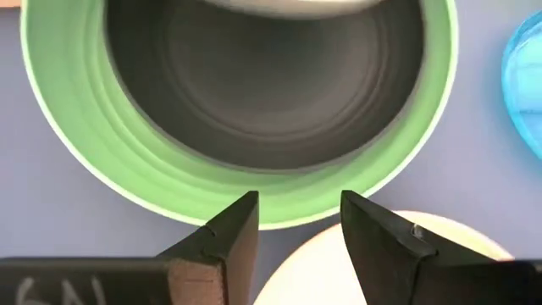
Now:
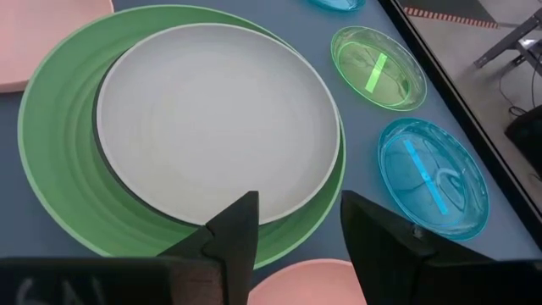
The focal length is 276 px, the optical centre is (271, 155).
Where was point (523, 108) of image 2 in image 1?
out of view
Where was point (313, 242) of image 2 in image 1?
[391, 187]
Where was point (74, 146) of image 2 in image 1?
[96, 66]
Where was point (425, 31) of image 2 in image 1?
out of view
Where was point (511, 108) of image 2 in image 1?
out of view
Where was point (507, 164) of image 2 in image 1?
out of view
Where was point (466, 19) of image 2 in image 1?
out of view
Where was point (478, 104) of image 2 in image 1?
out of view
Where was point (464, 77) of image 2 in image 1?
out of view
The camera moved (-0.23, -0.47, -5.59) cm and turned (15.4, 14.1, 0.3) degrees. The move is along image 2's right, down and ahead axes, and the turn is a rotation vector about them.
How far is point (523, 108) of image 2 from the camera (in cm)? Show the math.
Same point in image 1: out of view, so can't triangulate
Depth ≈ 218.9 cm
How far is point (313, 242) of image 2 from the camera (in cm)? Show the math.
Same point in image 1: (391, 187)
Lens distortion: small
Corrected for the turn = (391, 187) rotated by (-15.4, -14.1, -0.3) degrees = (322, 261)
Disparity in y = 261 − 242 = 19 px
Pixels from centre = 261 − 155 = 106 px
Depth = (focal length × move down − pixels from centre × move ahead) / disparity = (276 × (-0.47) − 106 × (-5.59)) / 19 = (-129.72 − (-592.54)) / 19 = 462.82 / 19 = 24.4 cm
